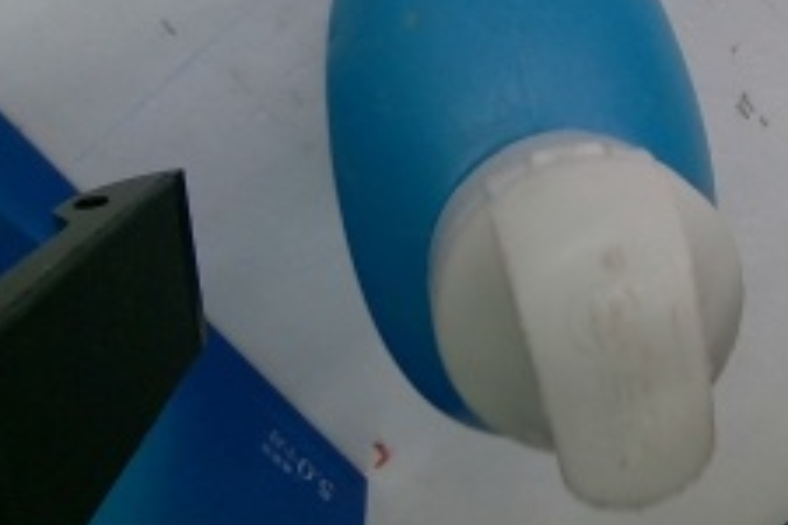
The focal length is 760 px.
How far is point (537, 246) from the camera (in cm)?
7.4
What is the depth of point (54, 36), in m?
0.238
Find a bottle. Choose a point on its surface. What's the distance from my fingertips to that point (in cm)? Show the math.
Where the fingertips would meet: at (559, 225), depth ~ 11.2 cm
Bottle: at (537, 239), depth ~ 7.4 cm
Forward = object depth - fingertip depth = 7.4 - 11.2 = -3.8 cm
Right of the fingertips ~ -0.6 cm
Down from the fingertips ~ -0.1 cm
Distance = sqrt(forward**2 + right**2 + down**2) = sqrt((-3.8)**2 + (-0.6)**2 + (-0.1)**2) = 3.8 cm
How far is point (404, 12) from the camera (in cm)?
9.5
